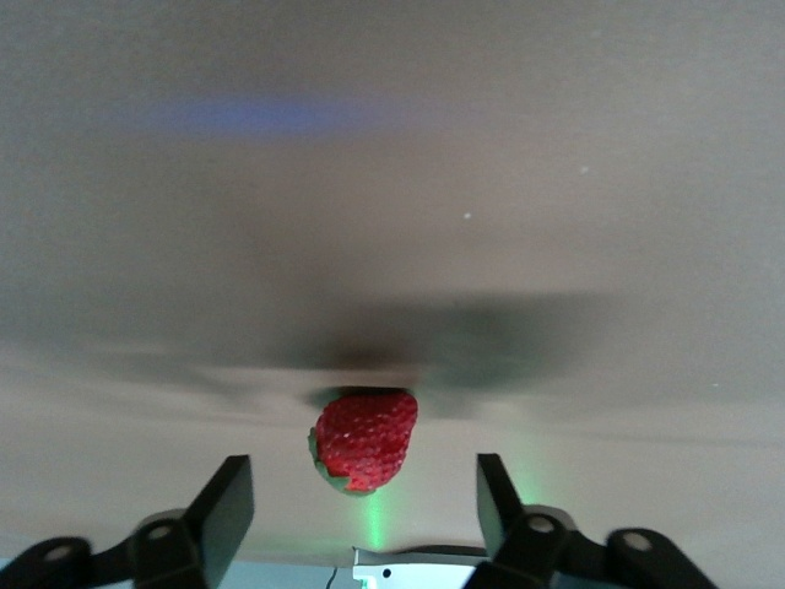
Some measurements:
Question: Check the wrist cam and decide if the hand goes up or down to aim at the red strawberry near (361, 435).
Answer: up

